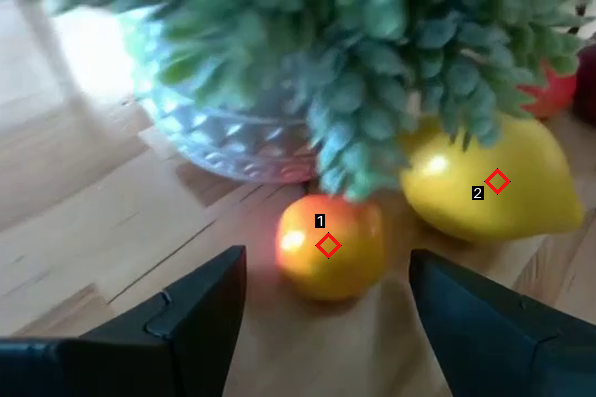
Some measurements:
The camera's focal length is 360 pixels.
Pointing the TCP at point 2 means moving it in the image up.
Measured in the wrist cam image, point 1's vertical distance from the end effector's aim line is 12 millimetres up.
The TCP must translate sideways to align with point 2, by 47 millimetres to the right.
